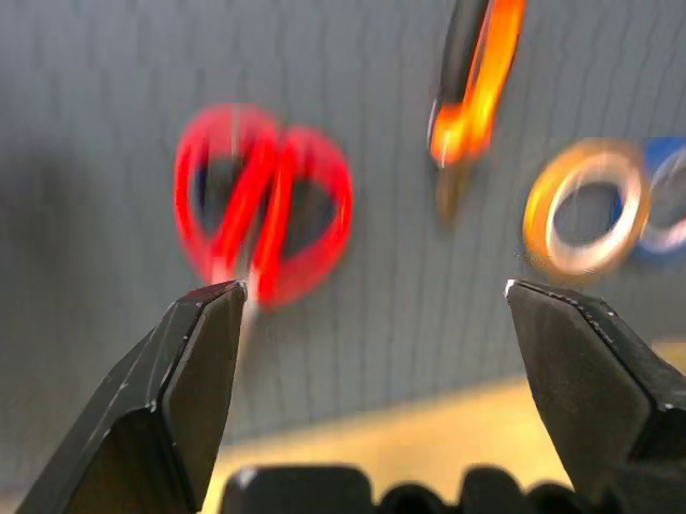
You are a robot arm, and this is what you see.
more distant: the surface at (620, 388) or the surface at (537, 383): surface at (537, 383)
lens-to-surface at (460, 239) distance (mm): 355
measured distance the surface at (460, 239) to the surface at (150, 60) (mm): 257
